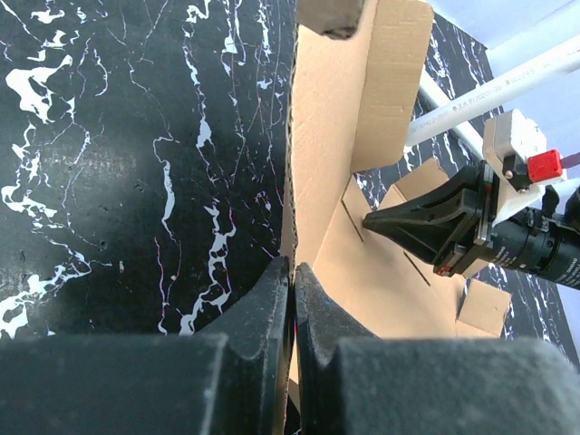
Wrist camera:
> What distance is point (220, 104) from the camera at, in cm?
Around 35.8cm.
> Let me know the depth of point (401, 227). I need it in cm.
38.0cm, roughly.
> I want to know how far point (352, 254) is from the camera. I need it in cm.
39.2cm.
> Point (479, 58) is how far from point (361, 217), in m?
My estimate is 0.631m.
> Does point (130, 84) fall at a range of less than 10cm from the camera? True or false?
False
